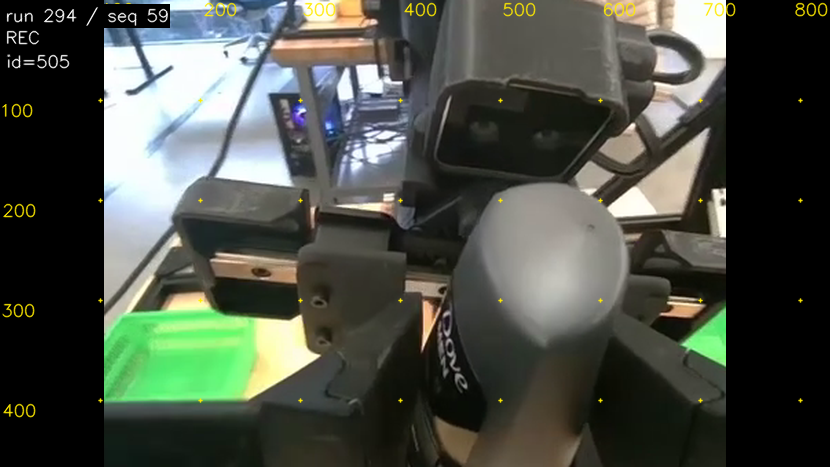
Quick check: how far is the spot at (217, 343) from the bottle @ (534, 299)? 53.5 centimetres
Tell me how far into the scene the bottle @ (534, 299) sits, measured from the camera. 6.9 centimetres
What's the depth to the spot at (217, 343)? 53.2 centimetres
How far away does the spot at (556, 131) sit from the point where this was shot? 12.3 centimetres
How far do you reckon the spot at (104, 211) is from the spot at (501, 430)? 295.2 centimetres
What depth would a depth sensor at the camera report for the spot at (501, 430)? 8.0 centimetres
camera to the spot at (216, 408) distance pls 3.6 centimetres
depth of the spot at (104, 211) 252.3 centimetres
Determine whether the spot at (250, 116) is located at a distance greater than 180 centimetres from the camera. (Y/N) Y
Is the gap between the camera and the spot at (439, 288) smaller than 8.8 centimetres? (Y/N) N
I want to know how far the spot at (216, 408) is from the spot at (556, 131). 11.1 centimetres
